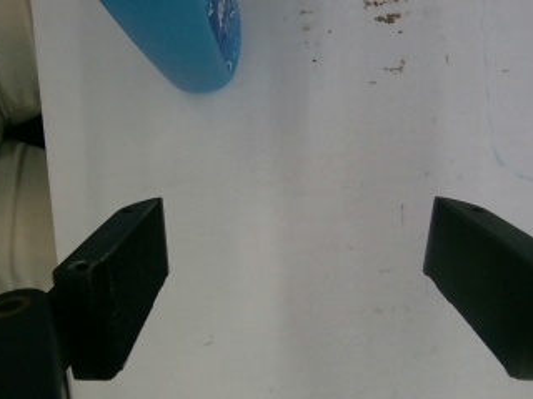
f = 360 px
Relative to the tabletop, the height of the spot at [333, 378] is 0.0cm.
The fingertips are 12.7cm off the tabletop.
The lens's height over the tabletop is 24.0cm.
